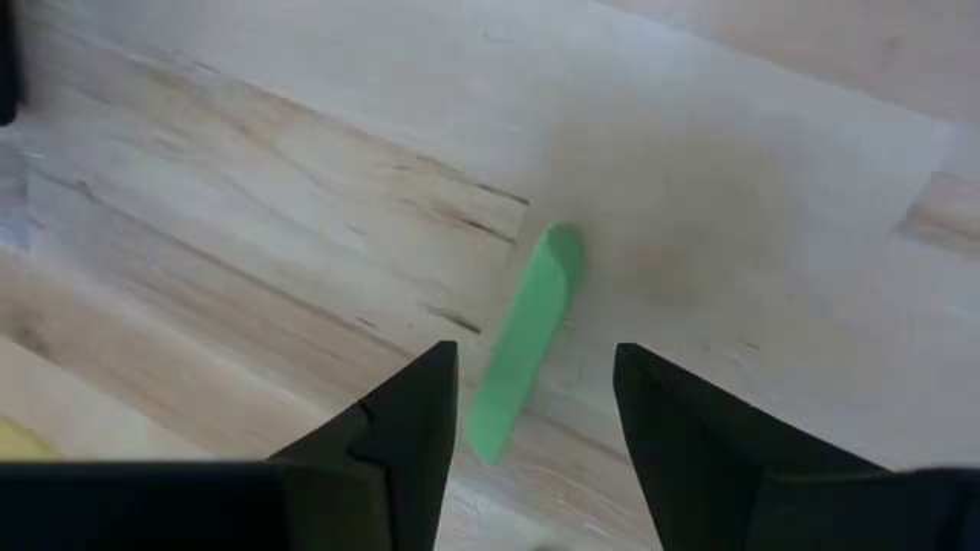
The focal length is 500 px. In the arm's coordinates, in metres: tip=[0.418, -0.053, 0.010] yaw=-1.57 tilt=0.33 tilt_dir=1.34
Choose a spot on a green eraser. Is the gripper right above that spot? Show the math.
Green eraser: at (556, 265)
Spot straight below the gripper: (551, 336)
Error right in the picture ≈ 0.001 m
Error up in the picture ≈ 0.018 m
Picture right, in the arm's axes = (cos(yaw), sin(yaw)) = (cos(-1.57), sin(-1.57)) = (0.001, -1.000)
Picture up, in the arm's axes = (-sin(yaw), cos(yaw)) = (1.000, 0.001)
Move = error right · picture right + error up · picture up = 0.001 · (0.001, -1.000) + 0.018 · (1.000, 0.001) = (0.018, -0.001) m
Target = tip + move = (0.418, -0.053) + (0.018, -0.001) = (0.436, -0.054) m
Distance to move = √(0.018² + (-0.001)²) = 0.018 m
Lined up (within 0.02 m)? 0.018 < 0.02, so yes
